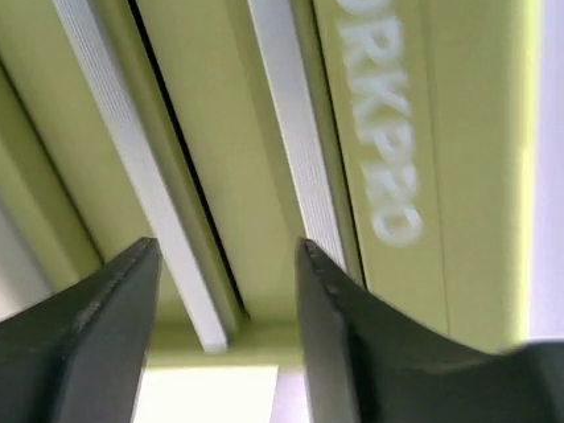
Q: Depth to the surface at (172, 134), please. Reply in plain English.
A: The camera is 195 mm from the surface at (172, 134).
Q: which is nearer, the surface at (546, 218) or the surface at (436, 187)
Reply in plain English.
A: The surface at (436, 187).
Q: Quick one: depth of the surface at (550, 171)? Reply in plain English.
A: The camera is 513 mm from the surface at (550, 171).
Q: Give the depth of the surface at (349, 255) relative to the camera. Reply in plain English.
A: Depth: 204 mm.
Q: Tell me the distance from the camera to the surface at (410, 150). Reply in plain English.
A: That's 172 mm.
Q: Tell me how far into the scene the surface at (395, 340) sits, measured from the camera. Reply in plain English.
A: It's 81 mm away.
